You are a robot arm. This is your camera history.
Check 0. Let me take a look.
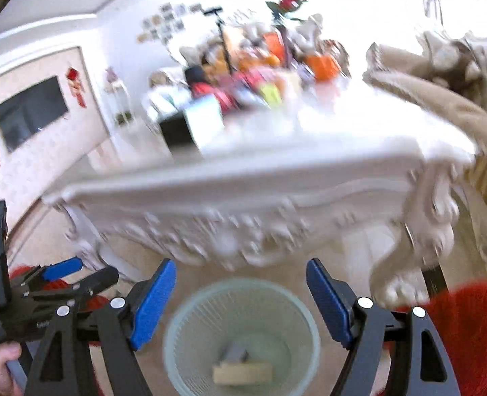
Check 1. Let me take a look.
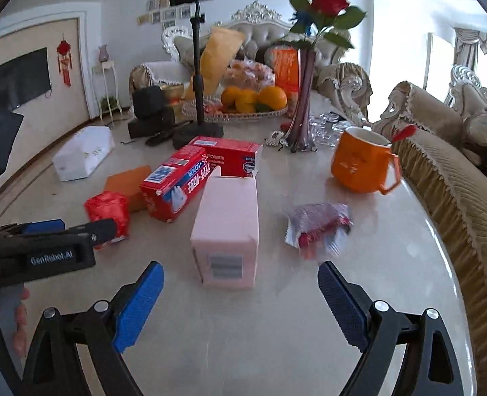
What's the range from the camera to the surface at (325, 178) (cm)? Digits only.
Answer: 31.1
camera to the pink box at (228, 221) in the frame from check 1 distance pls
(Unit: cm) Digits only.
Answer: 14.3
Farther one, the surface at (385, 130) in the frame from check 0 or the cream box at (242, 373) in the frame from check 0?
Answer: cream box at (242, 373) in the frame from check 0
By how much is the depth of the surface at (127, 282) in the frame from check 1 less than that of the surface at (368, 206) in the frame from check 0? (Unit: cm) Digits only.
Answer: 9.0
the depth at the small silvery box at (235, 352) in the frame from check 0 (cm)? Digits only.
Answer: 39.9
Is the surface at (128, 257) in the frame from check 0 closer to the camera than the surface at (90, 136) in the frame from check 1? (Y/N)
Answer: N.
